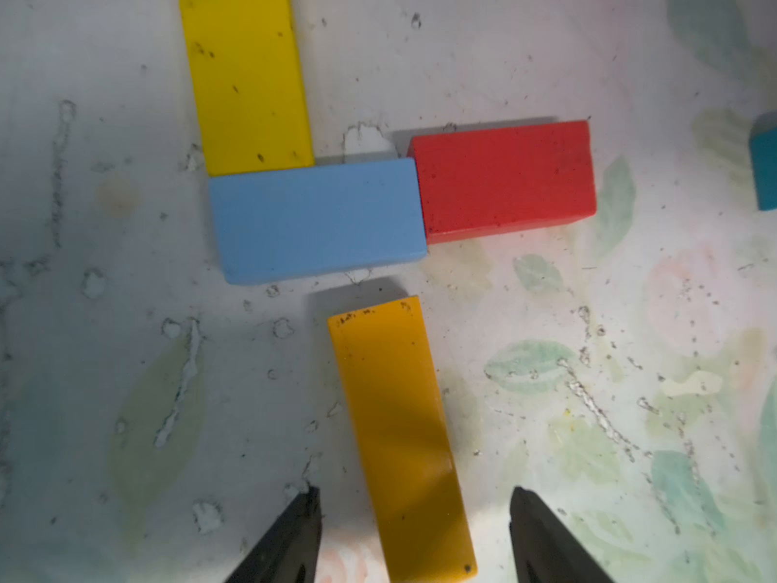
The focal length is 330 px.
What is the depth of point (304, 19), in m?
0.104
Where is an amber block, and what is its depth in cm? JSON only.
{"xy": [398, 429], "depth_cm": 9.5}
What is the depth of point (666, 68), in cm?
12.4
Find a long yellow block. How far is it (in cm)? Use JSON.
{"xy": [247, 85], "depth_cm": 9.0}
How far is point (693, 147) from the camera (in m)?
0.128
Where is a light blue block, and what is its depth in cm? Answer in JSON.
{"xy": [317, 220], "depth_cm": 9.4}
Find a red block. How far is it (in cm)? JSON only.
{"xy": [506, 179], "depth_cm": 10.2}
